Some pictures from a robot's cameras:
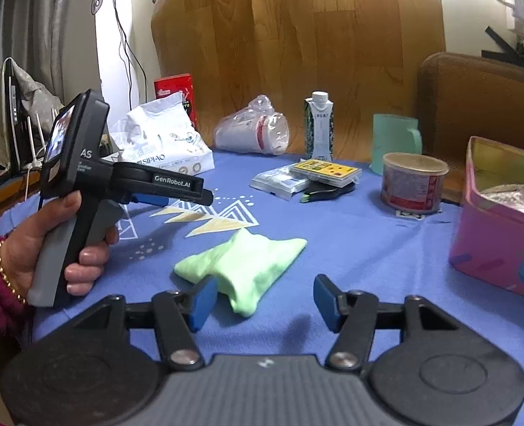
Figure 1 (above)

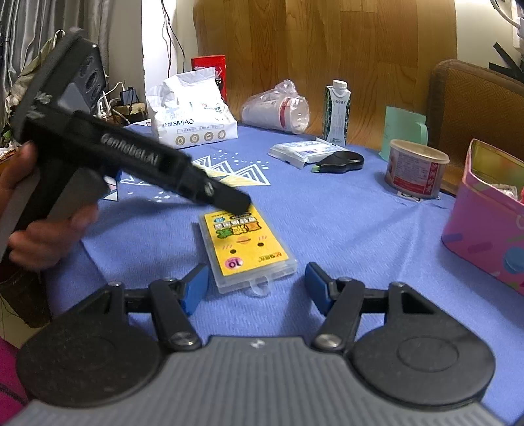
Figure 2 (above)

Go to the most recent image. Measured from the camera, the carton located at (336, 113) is 16.9 in away.
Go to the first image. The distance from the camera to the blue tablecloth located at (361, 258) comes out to 8.6 in.
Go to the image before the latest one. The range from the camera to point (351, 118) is 20.3 in.
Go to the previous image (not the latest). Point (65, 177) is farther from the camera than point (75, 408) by 4.8 in.
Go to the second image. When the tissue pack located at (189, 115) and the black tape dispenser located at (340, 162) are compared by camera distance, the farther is the tissue pack.
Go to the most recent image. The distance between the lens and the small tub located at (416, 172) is 9.7 in.
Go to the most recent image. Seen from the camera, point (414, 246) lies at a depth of 6.8 in.
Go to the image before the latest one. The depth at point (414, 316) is 2.9 in.
